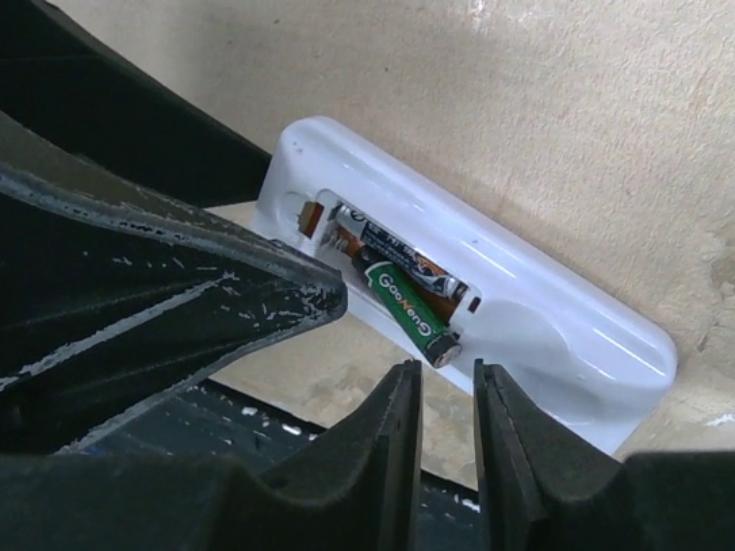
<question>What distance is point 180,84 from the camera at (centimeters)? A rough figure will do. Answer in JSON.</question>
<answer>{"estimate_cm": 21}</answer>
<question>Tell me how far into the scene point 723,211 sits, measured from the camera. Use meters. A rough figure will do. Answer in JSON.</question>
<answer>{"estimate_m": 0.14}</answer>
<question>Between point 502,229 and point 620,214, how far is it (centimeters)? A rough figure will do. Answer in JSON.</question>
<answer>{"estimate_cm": 3}</answer>
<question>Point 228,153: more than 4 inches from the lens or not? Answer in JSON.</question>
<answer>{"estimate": true}</answer>
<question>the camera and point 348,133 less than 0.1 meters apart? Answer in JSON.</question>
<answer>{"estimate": false}</answer>
